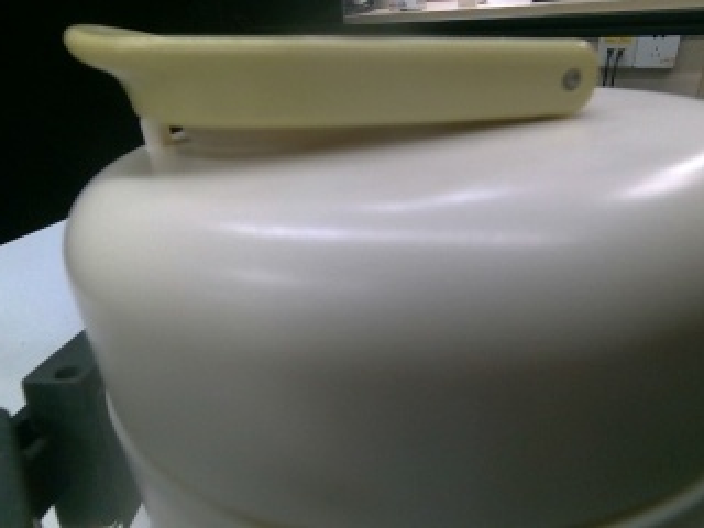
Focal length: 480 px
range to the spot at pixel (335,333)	1.8 in
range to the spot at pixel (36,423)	2.7 in
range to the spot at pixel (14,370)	10.2 in
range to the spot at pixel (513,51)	2.4 in
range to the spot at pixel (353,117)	2.4 in
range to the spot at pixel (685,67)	43.1 in
